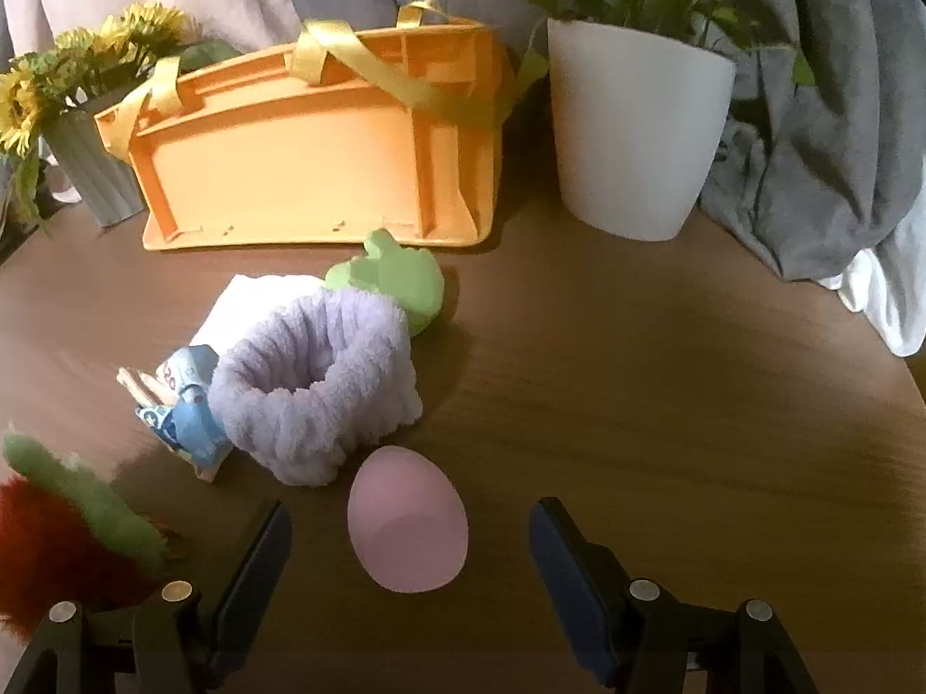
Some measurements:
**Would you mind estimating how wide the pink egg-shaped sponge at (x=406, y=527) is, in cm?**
Approximately 3.8 centimetres

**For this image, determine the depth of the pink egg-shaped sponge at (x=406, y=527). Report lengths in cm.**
Approximately 12.2 centimetres

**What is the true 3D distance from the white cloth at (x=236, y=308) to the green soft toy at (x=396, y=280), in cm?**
Approximately 10.5 centimetres

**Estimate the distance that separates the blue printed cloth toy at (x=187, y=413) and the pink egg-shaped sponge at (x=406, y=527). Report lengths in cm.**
Approximately 10.0 centimetres

